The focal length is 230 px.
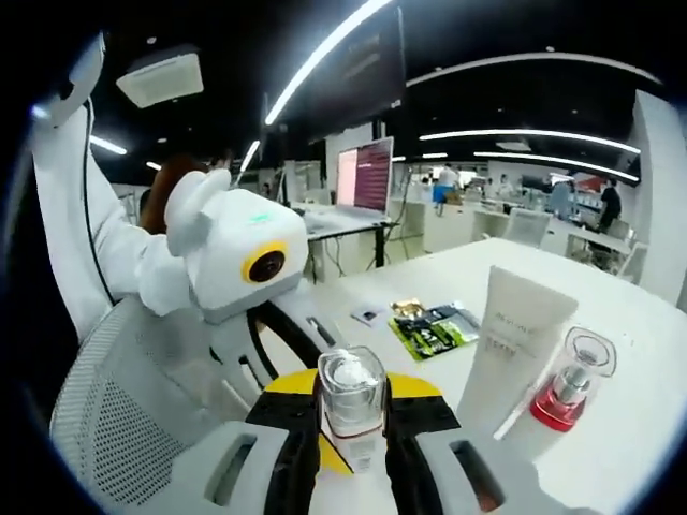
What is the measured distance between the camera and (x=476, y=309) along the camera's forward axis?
0.414 meters

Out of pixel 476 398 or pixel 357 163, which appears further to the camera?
pixel 357 163

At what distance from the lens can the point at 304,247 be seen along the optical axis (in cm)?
13.2

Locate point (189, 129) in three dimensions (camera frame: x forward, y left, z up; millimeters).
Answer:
(2715, 3104, 2580)

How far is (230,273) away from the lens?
0.328 ft

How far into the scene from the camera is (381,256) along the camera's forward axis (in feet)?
2.864

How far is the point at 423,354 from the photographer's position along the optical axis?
1.016 feet

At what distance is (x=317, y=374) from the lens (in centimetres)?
10.2

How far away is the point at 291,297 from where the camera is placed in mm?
158

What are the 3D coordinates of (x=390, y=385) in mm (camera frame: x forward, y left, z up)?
(94, -15, -54)

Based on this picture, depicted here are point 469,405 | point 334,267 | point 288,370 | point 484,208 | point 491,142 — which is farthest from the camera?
point 491,142

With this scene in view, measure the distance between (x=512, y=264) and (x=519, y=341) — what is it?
2.310ft

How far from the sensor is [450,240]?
2.734 meters

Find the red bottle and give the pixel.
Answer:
[568, 385]

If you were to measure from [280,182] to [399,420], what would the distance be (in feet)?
4.818

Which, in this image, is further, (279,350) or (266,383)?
(279,350)

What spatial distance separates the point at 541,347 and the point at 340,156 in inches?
35.67

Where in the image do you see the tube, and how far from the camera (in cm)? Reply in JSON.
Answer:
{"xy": [515, 341], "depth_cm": 10.5}

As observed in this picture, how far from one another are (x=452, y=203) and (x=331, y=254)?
70.81 inches
